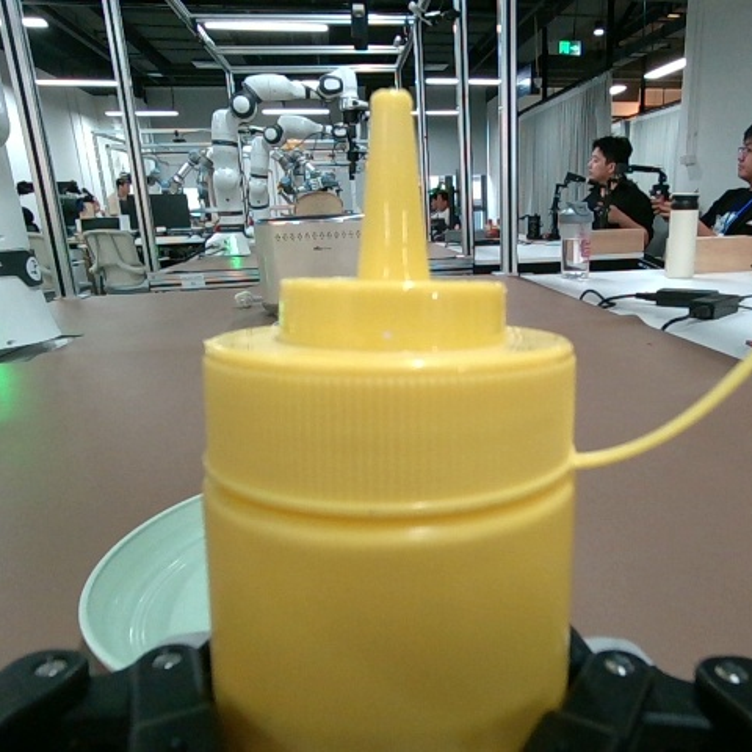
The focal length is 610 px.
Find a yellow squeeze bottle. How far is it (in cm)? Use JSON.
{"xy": [387, 517], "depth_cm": 8.0}
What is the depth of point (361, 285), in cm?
8.4
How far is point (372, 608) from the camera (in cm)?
8.1
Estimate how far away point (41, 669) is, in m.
0.105
